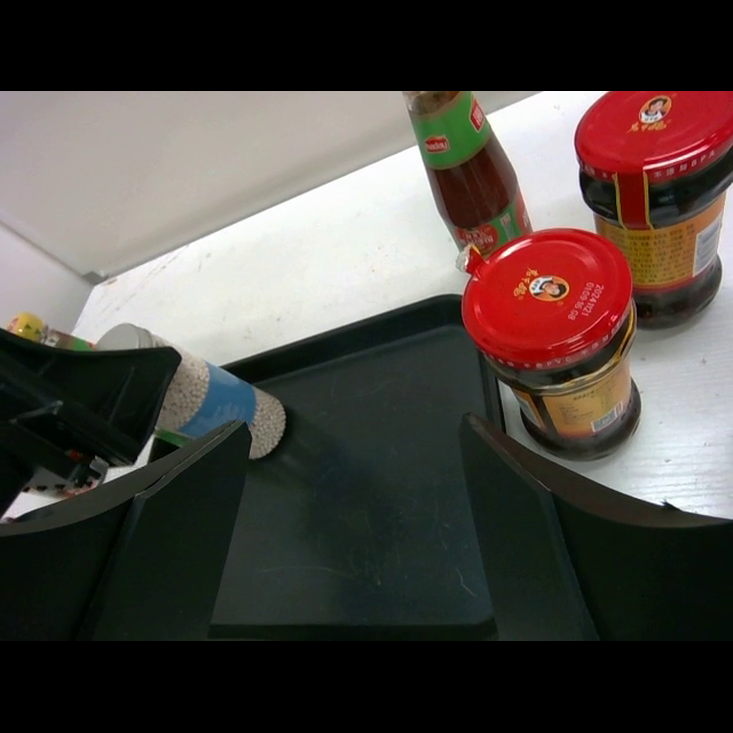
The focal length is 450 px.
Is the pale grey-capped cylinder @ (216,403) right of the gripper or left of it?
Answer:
It's left for the pale grey-capped cylinder @ (216,403).
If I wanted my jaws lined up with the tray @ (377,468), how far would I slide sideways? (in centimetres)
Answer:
I'd say 1.2cm right.
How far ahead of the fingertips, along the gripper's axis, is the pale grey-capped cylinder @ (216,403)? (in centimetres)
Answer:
11.7cm more.
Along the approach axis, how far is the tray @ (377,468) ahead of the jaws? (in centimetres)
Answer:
About 7.8cm along the axis.
